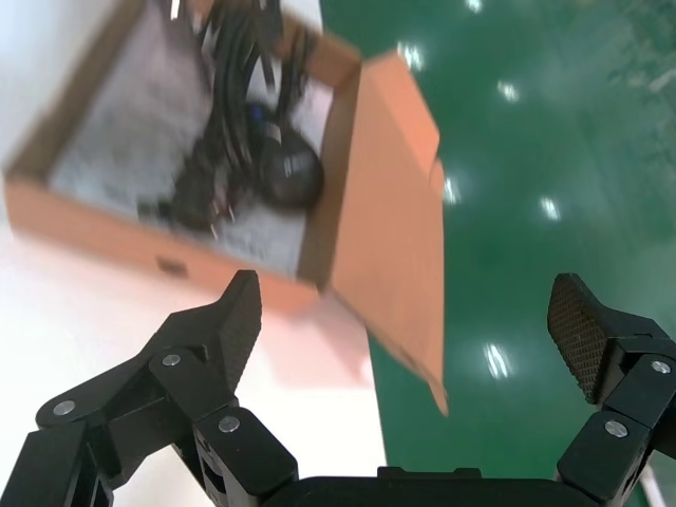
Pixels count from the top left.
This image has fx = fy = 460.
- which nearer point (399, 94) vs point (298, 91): point (298, 91)
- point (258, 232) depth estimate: 34 cm
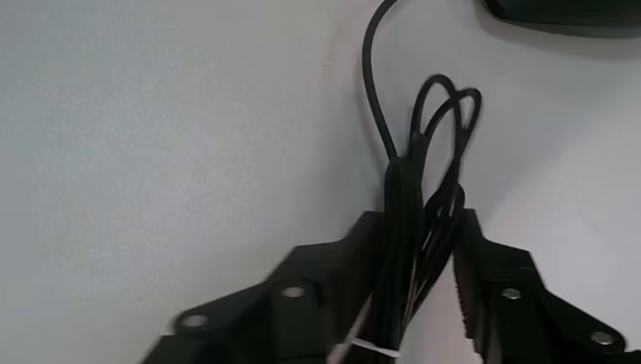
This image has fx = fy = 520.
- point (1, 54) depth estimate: 18 cm
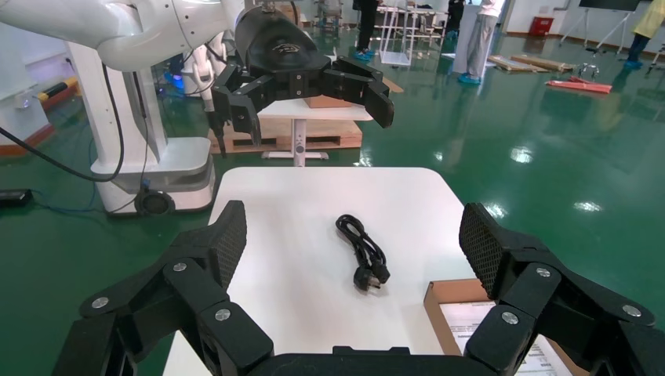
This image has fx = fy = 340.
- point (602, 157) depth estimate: 286 cm
